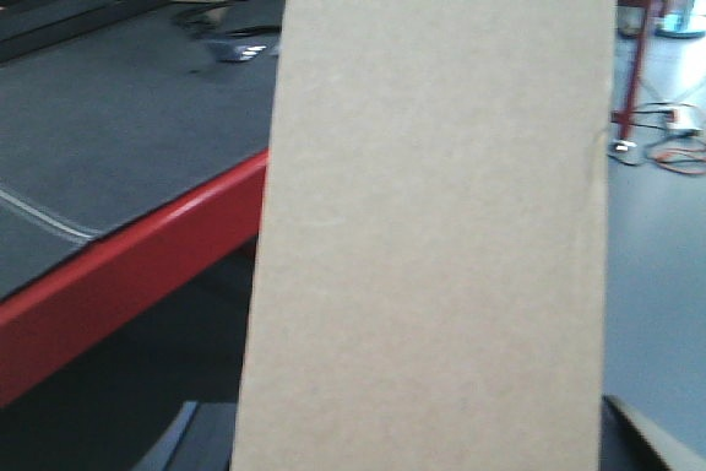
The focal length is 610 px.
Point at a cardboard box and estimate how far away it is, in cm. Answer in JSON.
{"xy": [430, 244], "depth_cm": 8.5}
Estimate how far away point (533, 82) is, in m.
0.089
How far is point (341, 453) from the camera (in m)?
0.081
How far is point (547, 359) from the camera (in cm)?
8.2
